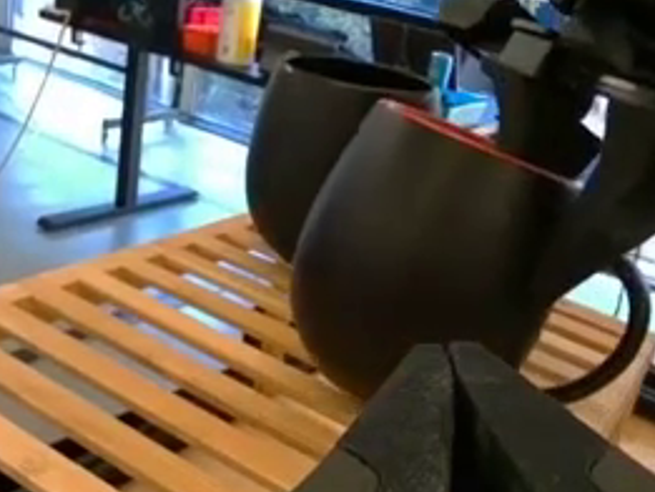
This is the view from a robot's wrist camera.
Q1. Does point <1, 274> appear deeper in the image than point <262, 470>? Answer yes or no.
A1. yes

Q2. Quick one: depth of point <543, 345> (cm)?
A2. 42.1

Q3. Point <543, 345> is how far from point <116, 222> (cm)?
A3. 288.2

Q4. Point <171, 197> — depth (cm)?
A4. 337.1

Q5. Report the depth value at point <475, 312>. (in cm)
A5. 28.7

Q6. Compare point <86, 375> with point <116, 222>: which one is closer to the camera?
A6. point <86, 375>

